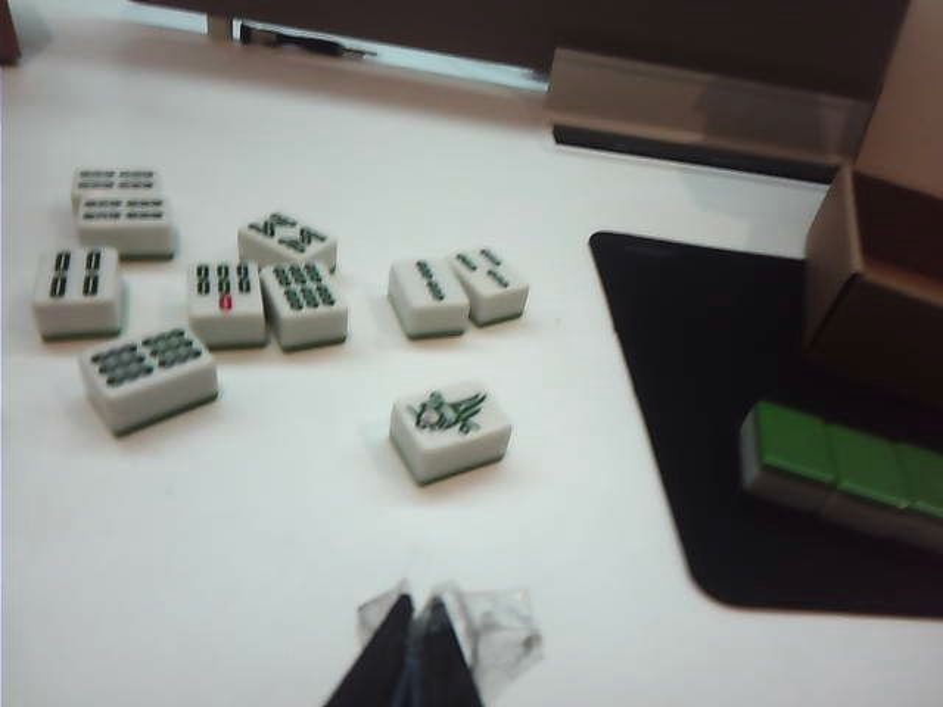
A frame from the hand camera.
Along the gripper's forward direction, how far do the fingertips have left to the loose white-faced tiles at pixel (451, 427)? Measure in centimeters.
Answer: Looks like 16.4 centimeters.
